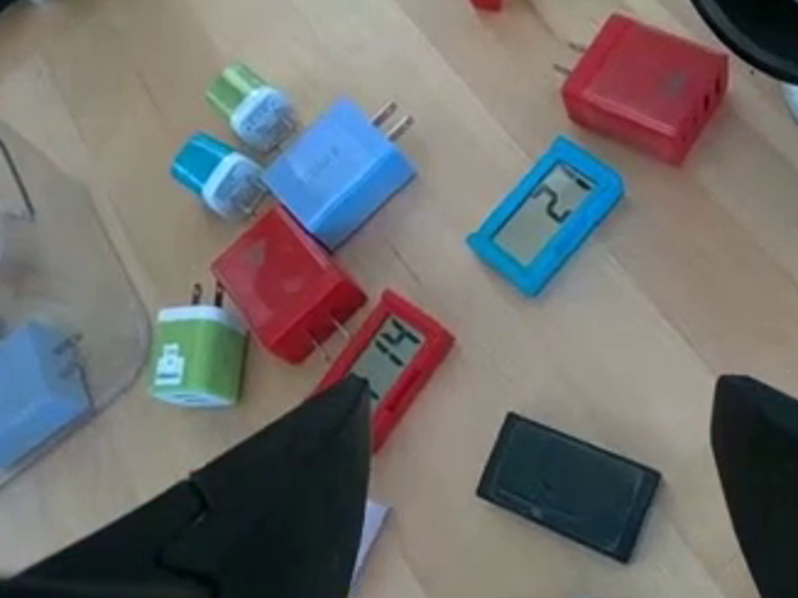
Prompt: In standard pixel coordinates, does the green-capped adapter have a larger x-coordinate than the teal-framed block near (547, 216)?
Response: No

Prompt: From the camera's view, is the claim 'the red block near (649, 87) is not right of the green-capped adapter' mistaken?
Response: Yes

Prompt: If the image were cropped to keep only x >= width / 2, would the red block near (649, 87) be cut out?
Response: No

Prompt: Using top-left origin pixel coordinates, which of the black block near (571, 488) or the red block near (649, 87) has the minimum vertical coordinate?
Response: The red block

Prompt: Is a left pan the correct fix for the teal-framed block near (547, 216) being off-centre?
Response: No

